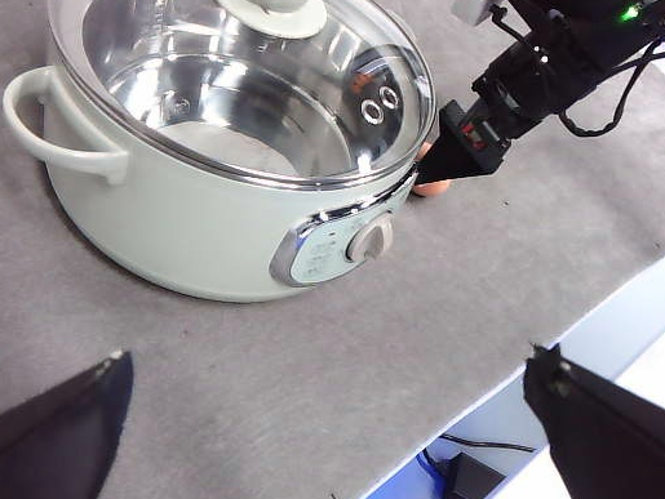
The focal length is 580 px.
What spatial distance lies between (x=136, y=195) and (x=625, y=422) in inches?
10.70

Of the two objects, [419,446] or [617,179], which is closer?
[419,446]

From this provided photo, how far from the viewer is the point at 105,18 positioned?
35.1 centimetres

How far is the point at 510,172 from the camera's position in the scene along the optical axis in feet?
2.028

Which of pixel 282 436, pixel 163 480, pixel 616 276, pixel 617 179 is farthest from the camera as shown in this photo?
pixel 617 179

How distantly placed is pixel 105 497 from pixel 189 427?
5.7 centimetres

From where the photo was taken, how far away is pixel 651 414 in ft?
0.322

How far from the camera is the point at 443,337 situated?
458 mm

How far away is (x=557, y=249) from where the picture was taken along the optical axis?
56.9cm

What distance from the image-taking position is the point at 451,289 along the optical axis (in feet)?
1.610

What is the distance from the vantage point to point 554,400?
0.390 ft

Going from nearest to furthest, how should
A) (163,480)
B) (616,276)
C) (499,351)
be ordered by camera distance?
(163,480), (499,351), (616,276)

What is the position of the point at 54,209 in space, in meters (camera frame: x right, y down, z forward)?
(-0.189, -0.027, 0.401)

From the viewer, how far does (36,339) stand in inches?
13.65

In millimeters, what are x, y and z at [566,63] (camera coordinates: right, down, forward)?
(158, -126, 400)

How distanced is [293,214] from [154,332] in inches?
5.10

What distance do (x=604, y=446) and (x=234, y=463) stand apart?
281mm

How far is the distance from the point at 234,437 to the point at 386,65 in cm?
27.3

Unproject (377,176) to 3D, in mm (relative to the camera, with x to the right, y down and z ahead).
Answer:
(26, -43, 338)

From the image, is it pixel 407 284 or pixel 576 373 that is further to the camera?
pixel 407 284

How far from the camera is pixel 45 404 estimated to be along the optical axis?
4.06 inches

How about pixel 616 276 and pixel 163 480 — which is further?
pixel 616 276

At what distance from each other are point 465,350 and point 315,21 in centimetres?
26.6
